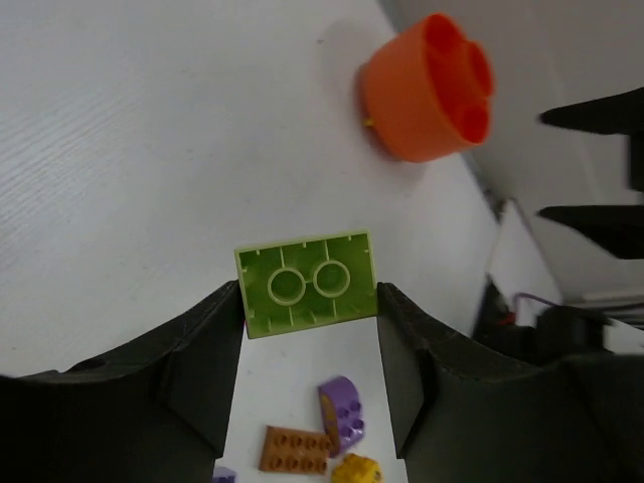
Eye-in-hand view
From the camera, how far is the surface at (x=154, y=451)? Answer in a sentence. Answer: Relative to the camera, the surface at (x=154, y=451) sits at a depth of 0.07 m.
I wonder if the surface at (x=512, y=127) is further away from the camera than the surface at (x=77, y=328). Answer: yes
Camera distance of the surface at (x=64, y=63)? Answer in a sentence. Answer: The distance between the lens and the surface at (x=64, y=63) is 0.25 m.
